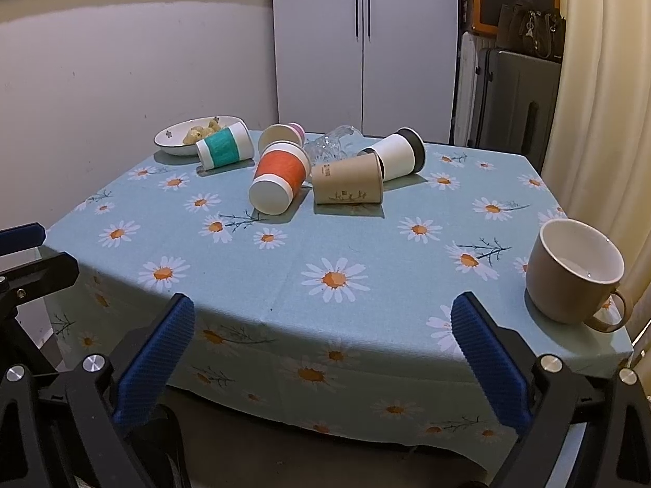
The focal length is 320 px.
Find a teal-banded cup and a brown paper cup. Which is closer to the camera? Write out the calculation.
Teal-banded cup: at (230, 146), depth ≈ 52.9 cm
Brown paper cup: at (346, 181), depth ≈ 40.0 cm
Comparison: 40.0 < 52.9
Closer to the camera: brown paper cup
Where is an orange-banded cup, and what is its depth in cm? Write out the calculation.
Position in the image: (282, 170)
Endpoints: (258, 165), (298, 190)
Apparent span = √((298 - 258)² + (190 - 165)²) = 47 px
Actual span ≈ 6.3 cm
Distance = focal length · actual span / apparent span = 320 · 6.3 / 47 = 42.9 cm
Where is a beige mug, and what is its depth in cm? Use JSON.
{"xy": [584, 280], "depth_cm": 19.2}
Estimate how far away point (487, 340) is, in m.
0.083
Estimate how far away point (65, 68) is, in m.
0.556
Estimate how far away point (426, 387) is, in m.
0.250
